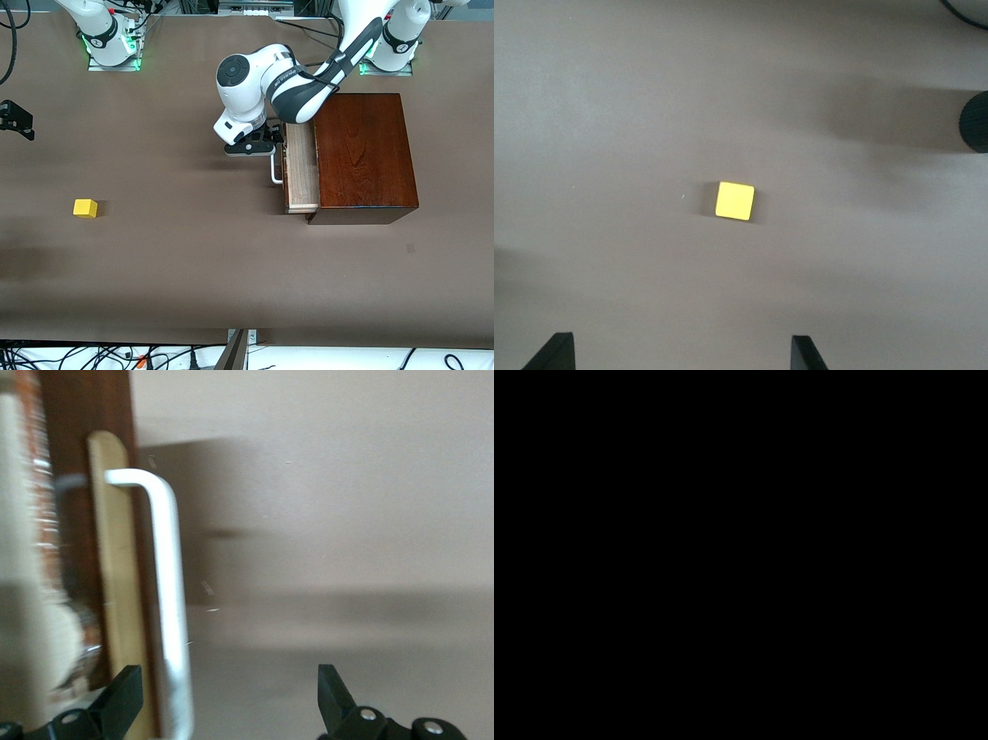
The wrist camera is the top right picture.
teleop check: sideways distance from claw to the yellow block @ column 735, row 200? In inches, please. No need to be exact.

Just about 2 inches right.

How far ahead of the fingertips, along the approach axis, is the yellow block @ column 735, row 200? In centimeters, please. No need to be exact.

38 centimeters in the pointing direction.

